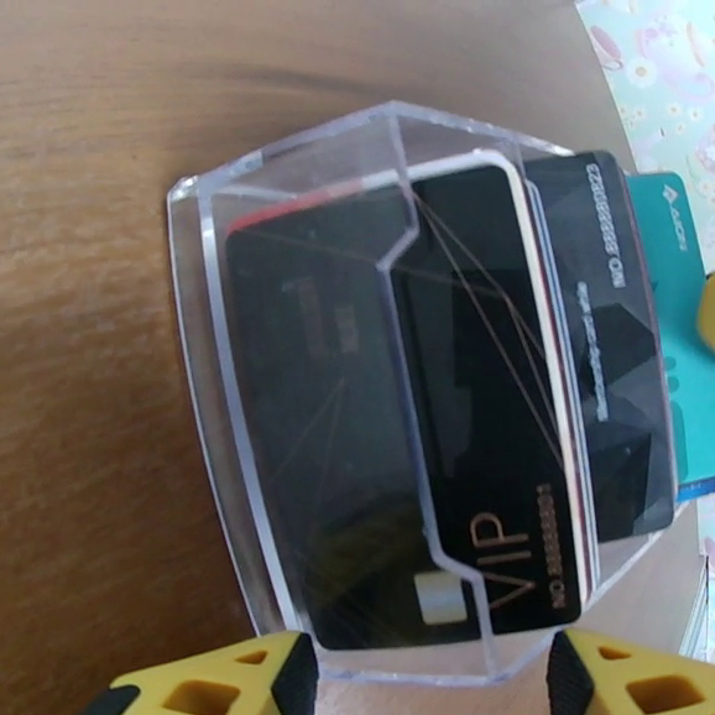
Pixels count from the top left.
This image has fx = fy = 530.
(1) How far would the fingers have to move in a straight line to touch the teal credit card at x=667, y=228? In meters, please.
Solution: 0.099 m
